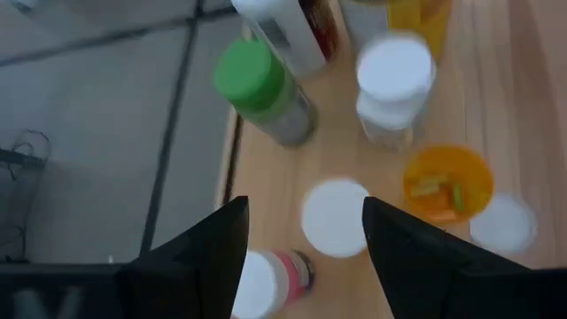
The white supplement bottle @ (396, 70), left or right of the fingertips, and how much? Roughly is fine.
Roughly 5 centimetres right.
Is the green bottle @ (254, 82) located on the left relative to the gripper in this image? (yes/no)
Yes
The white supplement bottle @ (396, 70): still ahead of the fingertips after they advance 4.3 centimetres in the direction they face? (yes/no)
Yes
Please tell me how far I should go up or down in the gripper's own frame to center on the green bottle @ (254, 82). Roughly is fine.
The up/down offset of the green bottle @ (254, 82) from the tool axis, in gripper coordinates, is 4 centimetres up.
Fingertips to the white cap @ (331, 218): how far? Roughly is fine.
About 6 centimetres straight-line.
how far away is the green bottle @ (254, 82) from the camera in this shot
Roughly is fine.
The green bottle @ (254, 82) sits about 18 centimetres away.
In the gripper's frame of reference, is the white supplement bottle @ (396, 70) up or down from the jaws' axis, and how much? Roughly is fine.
You need 5 centimetres up.
